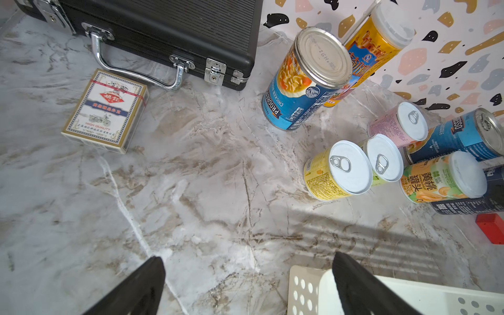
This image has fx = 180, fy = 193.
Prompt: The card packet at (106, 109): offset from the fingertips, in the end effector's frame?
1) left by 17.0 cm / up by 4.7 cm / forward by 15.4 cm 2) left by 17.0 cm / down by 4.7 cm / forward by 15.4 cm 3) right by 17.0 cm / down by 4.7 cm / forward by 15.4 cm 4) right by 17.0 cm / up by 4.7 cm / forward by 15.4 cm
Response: 1)

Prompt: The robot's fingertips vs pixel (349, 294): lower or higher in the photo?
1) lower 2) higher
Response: 2)

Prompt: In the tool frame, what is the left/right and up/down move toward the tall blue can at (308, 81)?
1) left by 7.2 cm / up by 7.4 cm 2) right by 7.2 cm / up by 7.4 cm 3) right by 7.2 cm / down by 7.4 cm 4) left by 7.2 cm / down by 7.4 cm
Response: 2)

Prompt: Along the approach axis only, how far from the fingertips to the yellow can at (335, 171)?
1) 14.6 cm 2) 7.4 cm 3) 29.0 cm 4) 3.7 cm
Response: 1)

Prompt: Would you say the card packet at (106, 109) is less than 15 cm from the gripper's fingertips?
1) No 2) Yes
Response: 1)

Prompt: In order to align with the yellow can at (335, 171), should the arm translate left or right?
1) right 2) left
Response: 1)

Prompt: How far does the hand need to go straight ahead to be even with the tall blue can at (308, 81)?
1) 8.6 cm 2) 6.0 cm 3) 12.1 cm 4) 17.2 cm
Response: 4)

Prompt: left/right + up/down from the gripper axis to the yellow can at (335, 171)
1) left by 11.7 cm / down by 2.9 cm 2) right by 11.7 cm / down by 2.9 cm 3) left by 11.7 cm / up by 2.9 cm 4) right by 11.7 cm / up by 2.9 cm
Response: 2)

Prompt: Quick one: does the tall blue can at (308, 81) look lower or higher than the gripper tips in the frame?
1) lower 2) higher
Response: 2)

